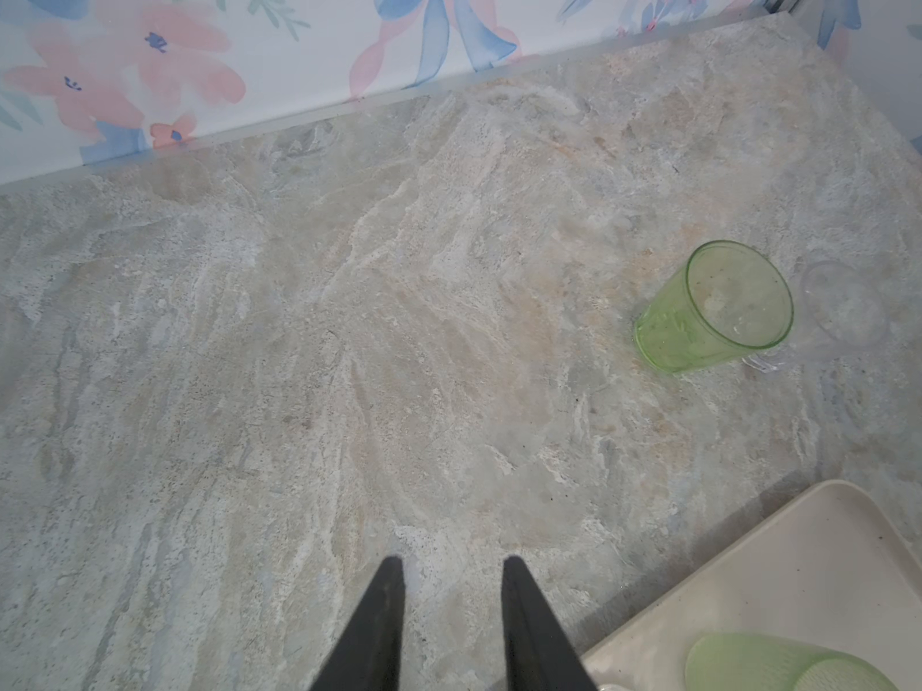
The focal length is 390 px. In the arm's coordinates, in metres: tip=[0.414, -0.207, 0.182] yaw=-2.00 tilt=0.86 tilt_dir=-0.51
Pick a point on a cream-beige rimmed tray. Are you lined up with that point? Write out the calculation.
Cream-beige rimmed tray: at (820, 579)
Spot straight below the gripper: (428, 544)
Gap right in the picture ≈ 0.276 m
Gap up in the picture ≈ -0.024 m
Picture right, in the arm's axes = (cos(yaw), sin(yaw)) = (cos(-2.00), sin(-2.00)) = (-0.416, -0.909)
Picture up, in the arm's axes = (-sin(yaw), cos(yaw)) = (0.909, -0.416)
Move = gap right × picture right + gap up × picture up = 0.276 × (-0.416, -0.909) + (-0.024) × (0.909, -0.416) = (-0.137, -0.241) m
Target = tip + move = (0.414, -0.207) + (-0.137, -0.241) = (0.277, -0.448) m
Length of the move = √((-0.137)² + (-0.241)²) = 0.277 m
Lined up (within 0.02 m)? 0.277 ≥ 0.02, so no
